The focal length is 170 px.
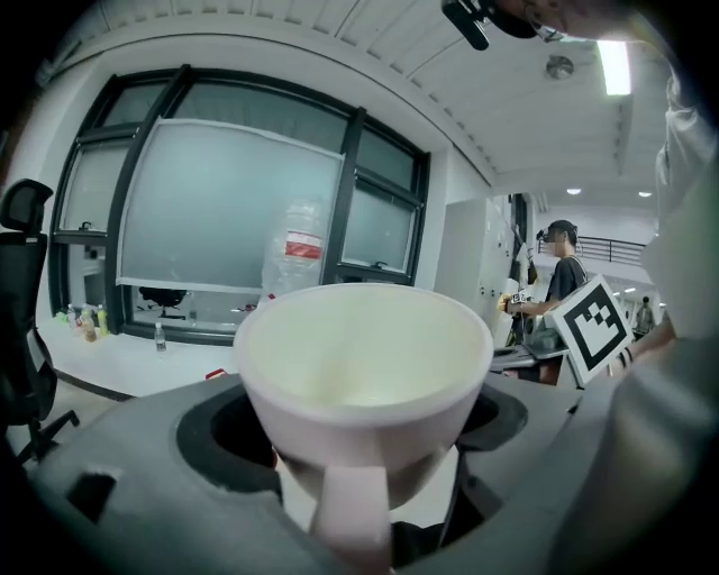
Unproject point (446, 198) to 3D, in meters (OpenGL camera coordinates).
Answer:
(0.842, 0.878, -1.451)

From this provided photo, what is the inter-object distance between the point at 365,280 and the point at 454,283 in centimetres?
77.5

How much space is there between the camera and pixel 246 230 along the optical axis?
1.01m

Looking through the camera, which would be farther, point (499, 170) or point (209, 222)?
point (499, 170)

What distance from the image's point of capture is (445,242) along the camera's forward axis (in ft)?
4.76

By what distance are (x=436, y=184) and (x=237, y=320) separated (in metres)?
2.23

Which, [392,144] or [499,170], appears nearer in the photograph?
[392,144]

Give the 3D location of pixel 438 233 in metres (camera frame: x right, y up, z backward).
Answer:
(0.756, 0.530, -1.520)

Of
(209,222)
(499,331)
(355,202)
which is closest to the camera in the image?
(209,222)

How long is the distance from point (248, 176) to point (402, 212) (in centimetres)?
139.8

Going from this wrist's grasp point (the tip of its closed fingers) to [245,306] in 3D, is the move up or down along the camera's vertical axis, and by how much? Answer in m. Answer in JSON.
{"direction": "down", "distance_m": 0.085}

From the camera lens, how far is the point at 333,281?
4.288 ft

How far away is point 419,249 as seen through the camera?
169.9 centimetres

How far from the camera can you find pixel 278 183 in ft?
3.43

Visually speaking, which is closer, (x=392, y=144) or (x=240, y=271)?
(x=240, y=271)

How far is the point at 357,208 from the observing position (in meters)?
1.39

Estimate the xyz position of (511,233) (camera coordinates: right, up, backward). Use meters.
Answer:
(1.675, 0.607, -1.470)

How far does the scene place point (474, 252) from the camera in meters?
1.21

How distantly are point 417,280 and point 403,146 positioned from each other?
4.901 ft

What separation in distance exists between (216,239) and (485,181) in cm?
316.8

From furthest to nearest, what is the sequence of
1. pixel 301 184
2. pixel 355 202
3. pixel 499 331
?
1. pixel 499 331
2. pixel 355 202
3. pixel 301 184

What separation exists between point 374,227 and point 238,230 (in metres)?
1.10

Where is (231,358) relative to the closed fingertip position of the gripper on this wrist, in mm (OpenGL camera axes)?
(-808, -392, -757)

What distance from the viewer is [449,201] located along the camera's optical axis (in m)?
1.48

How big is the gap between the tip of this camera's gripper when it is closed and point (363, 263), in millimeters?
1414

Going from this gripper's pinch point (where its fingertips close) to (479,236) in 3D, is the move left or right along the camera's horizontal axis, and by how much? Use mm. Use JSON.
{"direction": "right", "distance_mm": 948}

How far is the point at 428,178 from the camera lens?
5.323 feet
